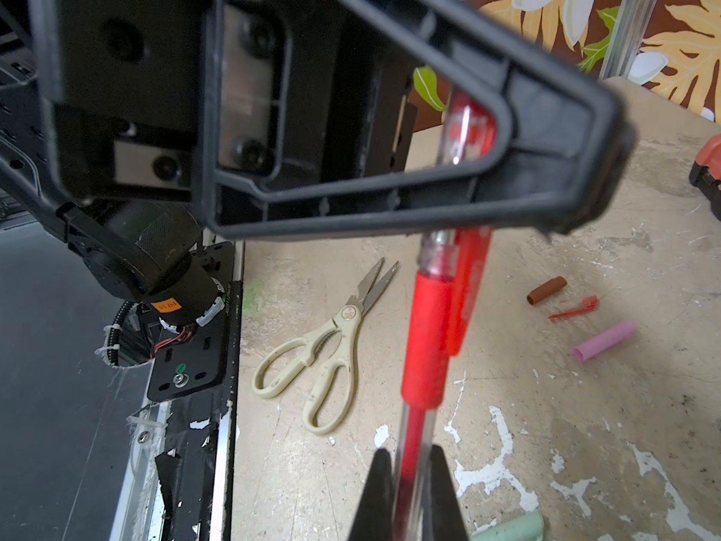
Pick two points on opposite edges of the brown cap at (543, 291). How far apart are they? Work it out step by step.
True size ≈ 4.5 cm
Edge pixels: (527, 301), (564, 279)
Apparent size = √((564 - 527)² + (301 - 279)²) = 43 px
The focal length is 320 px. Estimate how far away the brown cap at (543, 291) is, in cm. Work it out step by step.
Depth = focal length × true size / apparent size = 320 × 4.5 / 43 = 33.5 cm
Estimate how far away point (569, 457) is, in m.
0.244
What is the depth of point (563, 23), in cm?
56.4
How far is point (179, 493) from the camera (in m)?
0.265
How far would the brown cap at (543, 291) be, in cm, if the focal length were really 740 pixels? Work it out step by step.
Depth = focal length × true size / apparent size = 740 × 4.5 / 43 = 77.4 cm
